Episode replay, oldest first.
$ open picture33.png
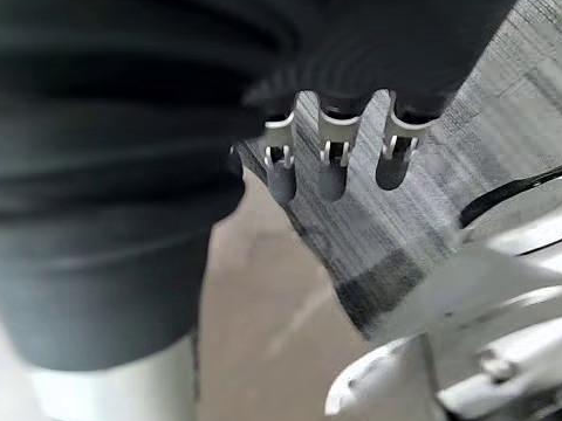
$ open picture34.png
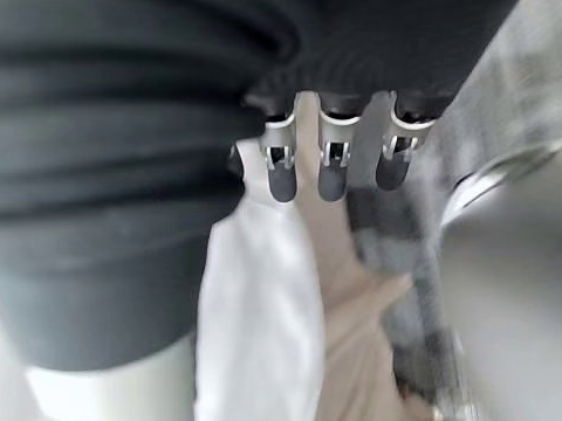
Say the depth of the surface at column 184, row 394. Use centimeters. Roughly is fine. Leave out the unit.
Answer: 7
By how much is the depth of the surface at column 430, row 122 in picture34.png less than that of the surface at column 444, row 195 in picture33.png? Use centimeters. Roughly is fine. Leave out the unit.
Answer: 48
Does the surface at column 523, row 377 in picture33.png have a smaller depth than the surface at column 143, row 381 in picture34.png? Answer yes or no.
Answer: no
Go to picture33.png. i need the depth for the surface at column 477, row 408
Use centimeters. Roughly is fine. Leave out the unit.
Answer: 10
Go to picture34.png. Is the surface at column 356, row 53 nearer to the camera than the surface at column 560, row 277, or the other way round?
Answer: surface at column 356, row 53
